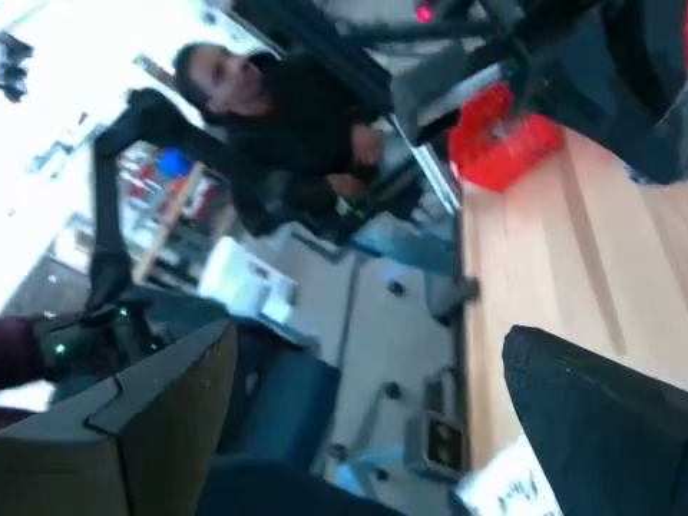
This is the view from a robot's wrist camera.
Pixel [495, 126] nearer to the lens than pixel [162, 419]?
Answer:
No.
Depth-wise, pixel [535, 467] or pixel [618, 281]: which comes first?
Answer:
Pixel [535, 467].
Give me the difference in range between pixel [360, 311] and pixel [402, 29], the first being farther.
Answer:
Roughly 1857 millimetres.
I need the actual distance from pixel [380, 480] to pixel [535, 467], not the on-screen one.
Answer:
Roughly 1477 millimetres.
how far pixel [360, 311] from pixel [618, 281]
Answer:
Roughly 2064 millimetres.
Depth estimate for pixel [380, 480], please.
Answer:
Roughly 1644 millimetres.
